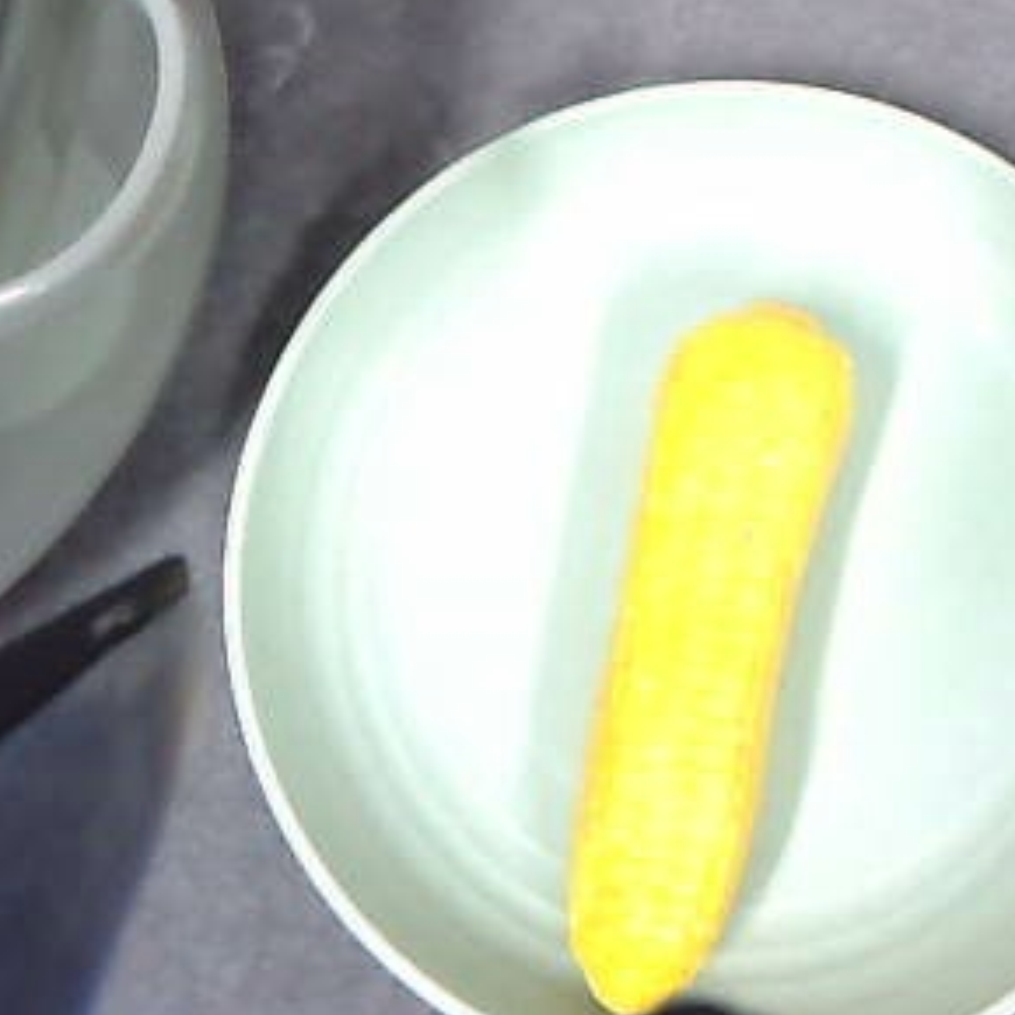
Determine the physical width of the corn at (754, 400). 32 mm
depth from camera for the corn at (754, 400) 309 mm
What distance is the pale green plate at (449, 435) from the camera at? 349 mm
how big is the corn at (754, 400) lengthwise 135 mm
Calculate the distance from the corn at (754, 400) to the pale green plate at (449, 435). 77 mm
